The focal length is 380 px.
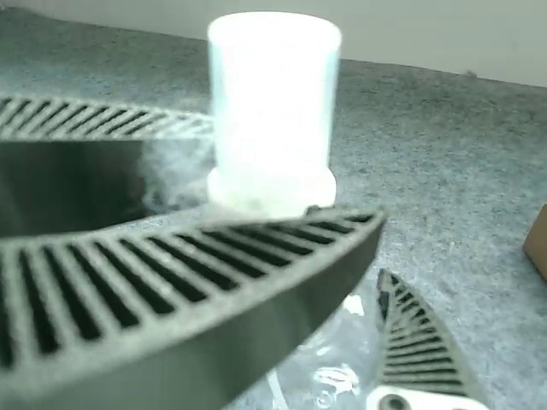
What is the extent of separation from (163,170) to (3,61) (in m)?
0.546

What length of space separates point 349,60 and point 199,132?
0.394 meters

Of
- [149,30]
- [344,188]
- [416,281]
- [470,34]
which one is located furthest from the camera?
[149,30]

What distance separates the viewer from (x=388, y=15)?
15.57 inches

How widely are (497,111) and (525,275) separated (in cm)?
18.5

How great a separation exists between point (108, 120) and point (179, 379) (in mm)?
65

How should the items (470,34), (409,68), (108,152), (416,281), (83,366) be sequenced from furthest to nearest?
1. (409,68)
2. (470,34)
3. (416,281)
4. (108,152)
5. (83,366)

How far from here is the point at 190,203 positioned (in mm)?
85

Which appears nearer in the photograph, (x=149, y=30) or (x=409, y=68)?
(x=409, y=68)

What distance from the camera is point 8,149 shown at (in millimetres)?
68

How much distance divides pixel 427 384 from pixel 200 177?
0.064 meters

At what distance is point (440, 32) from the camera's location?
38.7 cm

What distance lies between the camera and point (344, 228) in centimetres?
7.2

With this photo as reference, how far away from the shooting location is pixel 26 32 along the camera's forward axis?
0.553 meters

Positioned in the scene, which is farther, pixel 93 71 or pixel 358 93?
pixel 93 71

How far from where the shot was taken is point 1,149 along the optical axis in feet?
0.222

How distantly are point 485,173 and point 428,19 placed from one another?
18.5cm

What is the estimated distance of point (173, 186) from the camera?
8.4cm

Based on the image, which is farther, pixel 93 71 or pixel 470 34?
pixel 93 71

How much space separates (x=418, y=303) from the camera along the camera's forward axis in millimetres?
100

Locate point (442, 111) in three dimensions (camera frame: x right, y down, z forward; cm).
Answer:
(14.6, -8.7, 35.5)

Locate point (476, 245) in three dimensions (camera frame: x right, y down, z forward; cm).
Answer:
(12.2, 2.5, 24.4)

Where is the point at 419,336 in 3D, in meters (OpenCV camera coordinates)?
(0.031, 0.030, 0.089)
